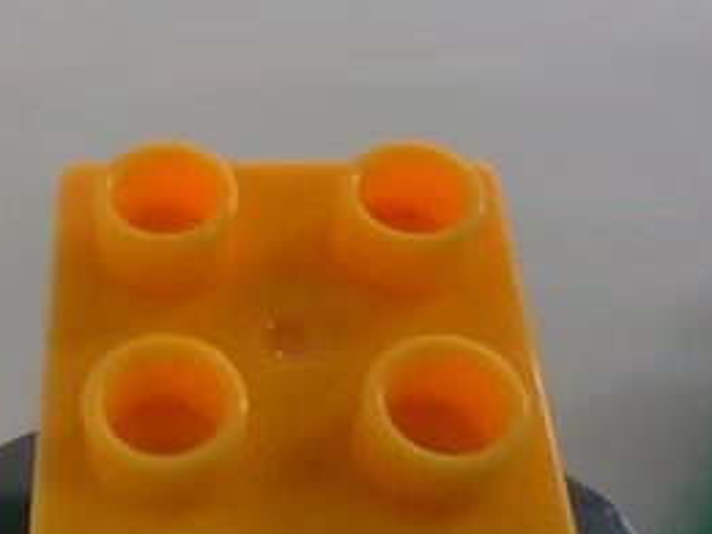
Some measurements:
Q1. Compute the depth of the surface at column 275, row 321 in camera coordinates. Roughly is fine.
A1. 8 cm

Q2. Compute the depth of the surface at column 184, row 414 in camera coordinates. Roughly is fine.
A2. 7 cm

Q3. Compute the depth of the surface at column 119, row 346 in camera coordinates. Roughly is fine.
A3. 7 cm

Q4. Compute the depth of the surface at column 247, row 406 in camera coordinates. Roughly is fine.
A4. 7 cm

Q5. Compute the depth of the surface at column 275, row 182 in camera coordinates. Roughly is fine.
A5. 8 cm

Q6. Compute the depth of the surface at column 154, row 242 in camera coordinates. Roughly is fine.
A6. 7 cm

